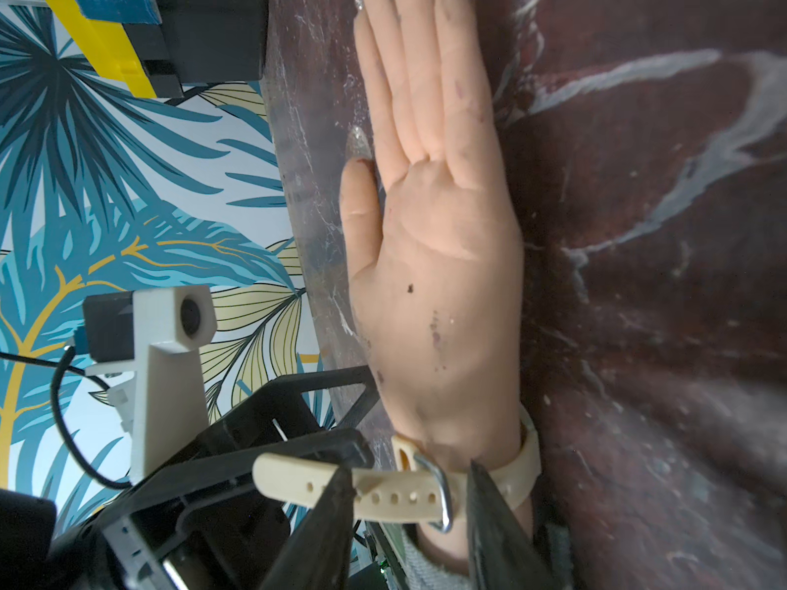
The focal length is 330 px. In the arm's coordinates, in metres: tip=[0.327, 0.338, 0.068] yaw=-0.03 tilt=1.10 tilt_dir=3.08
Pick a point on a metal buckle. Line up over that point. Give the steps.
Metal buckle: at (442, 526)
Going straight down, the gripper lands at: (452, 461)
Gap right in the picture ≈ 0.006 m (measured in the arm's xy plane; from this camera angle, the point appears left of the landing spot)
Gap up in the picture ≈ -0.016 m
Picture right, in the arm's axes = (cos(yaw), sin(yaw)) = (cos(-0.03), sin(-0.03)) = (1.000, -0.030)
Picture up, in the arm's axes = (-sin(yaw), cos(yaw)) = (0.030, 1.000)
Move = gap right * picture right + gap up * picture up = 0.006 * (1.000, -0.030) + (-0.016) * (0.030, 1.000) = (0.006, -0.016) m
Goal = tip + move = (0.327, 0.338) + (0.006, -0.016) = (0.333, 0.322) m
Length of the move = sqrt(0.006^2 + (-0.016)^2) = 0.017 m
Lined up to begin with (within 0.02 m)? 0.017 < 0.02, so yes
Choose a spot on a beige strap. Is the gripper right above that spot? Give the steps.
Beige strap: at (400, 498)
Going straight down, the gripper lands at: (452, 461)
Gap right in the picture ≈ -0.002 m
Gap up in the picture ≈ -0.009 m
Picture right, in the arm's axes = (cos(yaw), sin(yaw)) = (cos(-0.03), sin(-0.03)) = (1.000, -0.030)
Picture up, in the arm's axes = (-sin(yaw), cos(yaw)) = (0.030, 1.000)
Move = gap right * picture right + gap up * picture up = -0.002 * (1.000, -0.030) + (-0.009) * (0.030, 1.000) = (-0.002, -0.009) m
Goal = tip + move = (0.327, 0.338) + (-0.002, -0.009) = (0.325, 0.329) m
Length of the move = sqrt((-0.002)^2 + (-0.009)^2) = 0.009 m
Lined up (within 0.02 m)? 0.009 < 0.02, so yes
